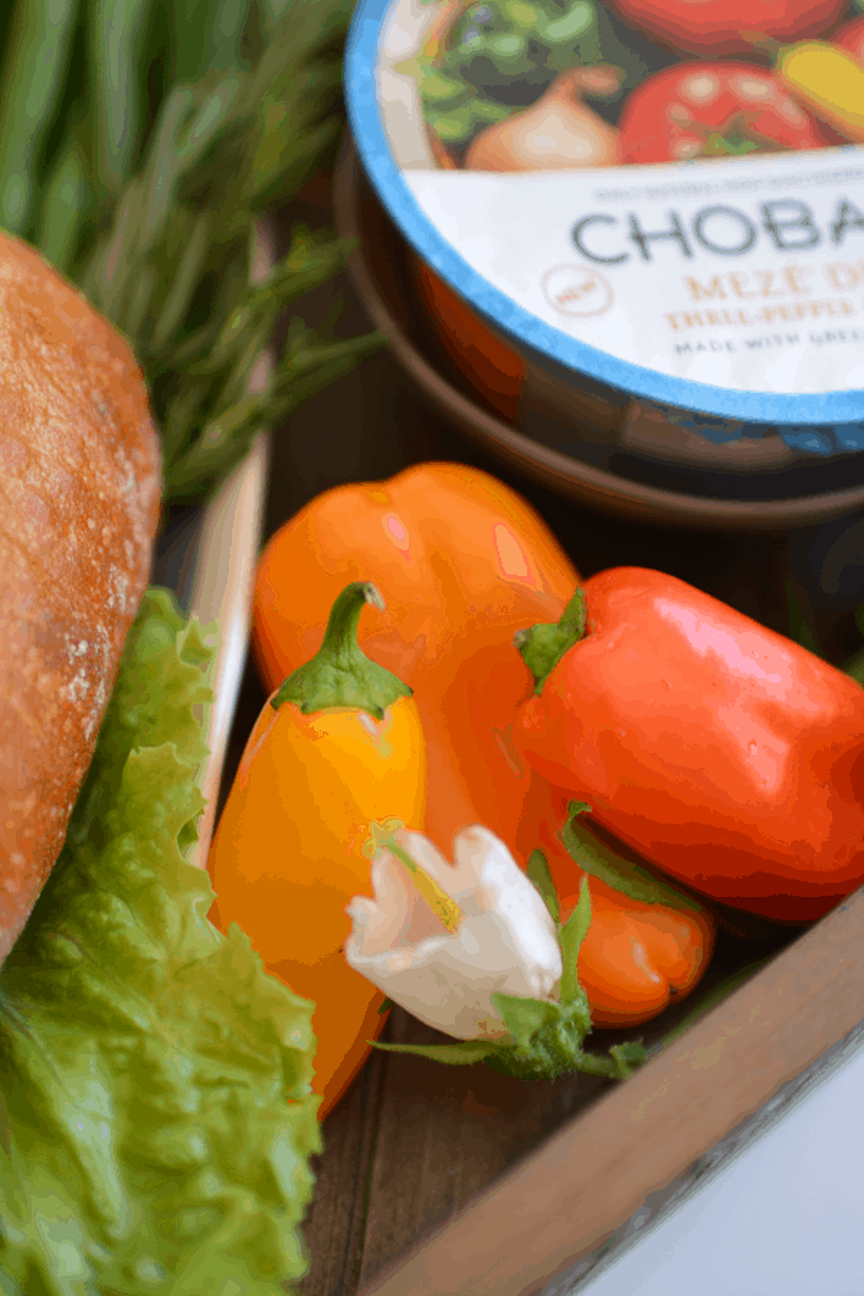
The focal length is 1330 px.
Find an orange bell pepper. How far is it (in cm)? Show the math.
Pixel: (460, 667)
Endpoints: (352, 486), (658, 1008)
Size in the image = sqrt((658 - 352)^2 + (1008 - 486)^2) = 605 px
True size ≈ 9.5 cm
Distance = focal length * true size / size in the image = 1330 * 9.5 / 605 = 20.9 cm
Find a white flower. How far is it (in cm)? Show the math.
Pixel: (461, 954)
Endpoints: (372, 884), (556, 991)
Size in the image = sqrt((556 - 372)^2 + (991 - 884)^2) = 213 px
True size ≈ 2.6 cm
Distance = focal length * true size / size in the image = 1330 * 2.6 / 213 = 16.2 cm
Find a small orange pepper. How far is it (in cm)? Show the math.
Pixel: (320, 828)
Endpoints: (320, 1113), (354, 582)
Size in the image = sqrt((354 - 320)^2 + (1113 - 582)^2) = 532 px
True size ≈ 7.2 cm
Distance = focal length * true size / size in the image = 1330 * 7.2 / 532 = 18.0 cm
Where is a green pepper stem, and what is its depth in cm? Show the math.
Pixel: (343, 664)
Endpoints: (326, 709), (370, 582)
Size in the image = sqrt((370 - 326)^2 + (709 - 582)^2) = 134 px
True size ≈ 1.8 cm
Distance = focal length * true size / size in the image = 1330 * 1.8 / 134 = 17.9 cm
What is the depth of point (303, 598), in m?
0.21
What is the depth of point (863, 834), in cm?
18.1
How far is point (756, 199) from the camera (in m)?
0.22
